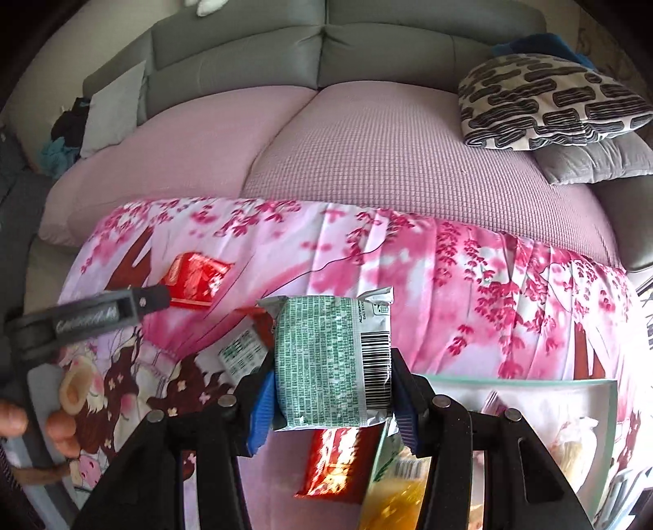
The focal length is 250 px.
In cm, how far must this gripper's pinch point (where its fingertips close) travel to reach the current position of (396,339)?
9.4

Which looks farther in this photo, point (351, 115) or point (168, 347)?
point (351, 115)

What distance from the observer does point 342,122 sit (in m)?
0.376

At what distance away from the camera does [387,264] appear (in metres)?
0.241

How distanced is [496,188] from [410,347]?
0.267 m

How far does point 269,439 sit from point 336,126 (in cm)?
45.2

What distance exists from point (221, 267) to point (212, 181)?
0.225 meters

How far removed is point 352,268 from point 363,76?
2.197 feet

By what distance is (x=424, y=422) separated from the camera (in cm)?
6.9

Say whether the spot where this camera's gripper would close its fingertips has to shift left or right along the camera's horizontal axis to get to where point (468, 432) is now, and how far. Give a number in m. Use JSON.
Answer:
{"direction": "right", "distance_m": 0.040}

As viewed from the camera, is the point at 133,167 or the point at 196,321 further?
the point at 133,167

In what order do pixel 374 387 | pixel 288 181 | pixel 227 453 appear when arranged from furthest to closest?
pixel 288 181 > pixel 374 387 > pixel 227 453

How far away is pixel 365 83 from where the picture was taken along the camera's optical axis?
1.691ft

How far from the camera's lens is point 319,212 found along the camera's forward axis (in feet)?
0.928

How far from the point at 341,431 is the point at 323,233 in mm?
193

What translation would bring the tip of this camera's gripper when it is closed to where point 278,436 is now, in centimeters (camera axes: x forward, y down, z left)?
(4.5, 8.4, 4.4)

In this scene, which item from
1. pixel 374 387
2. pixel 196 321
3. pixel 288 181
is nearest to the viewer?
pixel 374 387

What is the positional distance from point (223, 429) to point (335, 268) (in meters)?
0.195

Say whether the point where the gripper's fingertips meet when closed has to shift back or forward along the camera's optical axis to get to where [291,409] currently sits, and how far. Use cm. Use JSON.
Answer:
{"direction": "back", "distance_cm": 3.7}

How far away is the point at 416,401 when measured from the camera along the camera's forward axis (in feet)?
0.253

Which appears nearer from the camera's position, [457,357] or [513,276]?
[457,357]

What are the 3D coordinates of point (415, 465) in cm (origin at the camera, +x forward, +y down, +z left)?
(14.0, 12.8, -6.0)

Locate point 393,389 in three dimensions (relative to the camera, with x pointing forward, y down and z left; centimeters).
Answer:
(9.4, 4.2, -2.5)

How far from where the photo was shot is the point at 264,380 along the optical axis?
3.54 inches

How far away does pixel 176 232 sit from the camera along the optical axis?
0.916 feet

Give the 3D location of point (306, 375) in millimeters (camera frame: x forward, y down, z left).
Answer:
(94, 35, 10)

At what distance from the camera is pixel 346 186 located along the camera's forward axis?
310mm
